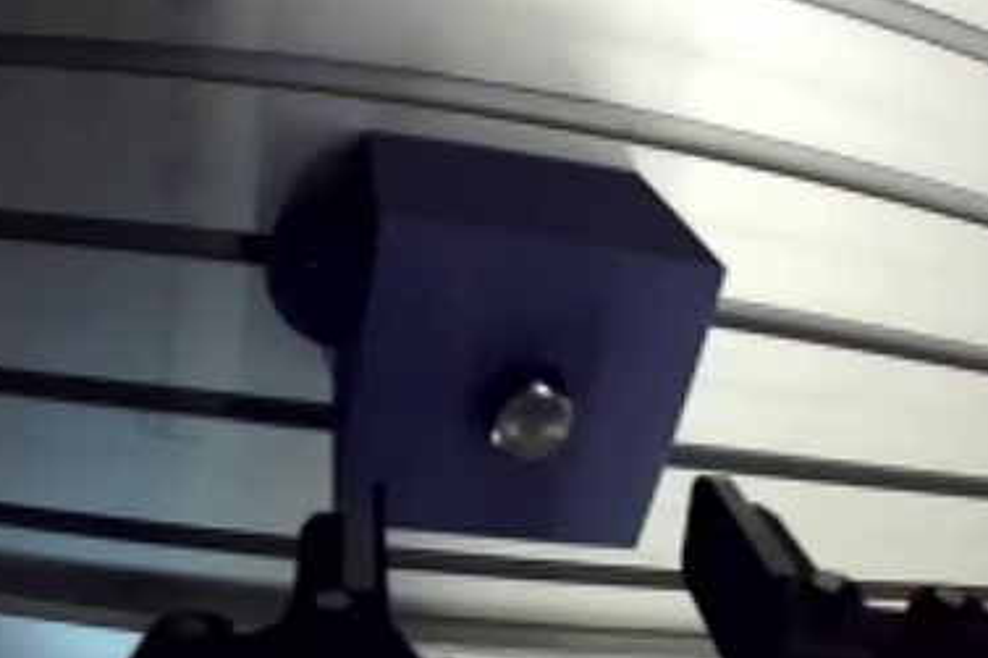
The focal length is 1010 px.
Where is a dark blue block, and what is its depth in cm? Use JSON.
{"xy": [520, 260], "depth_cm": 20.1}
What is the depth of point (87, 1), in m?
0.234
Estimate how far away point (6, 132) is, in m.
0.251
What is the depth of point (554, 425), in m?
0.210
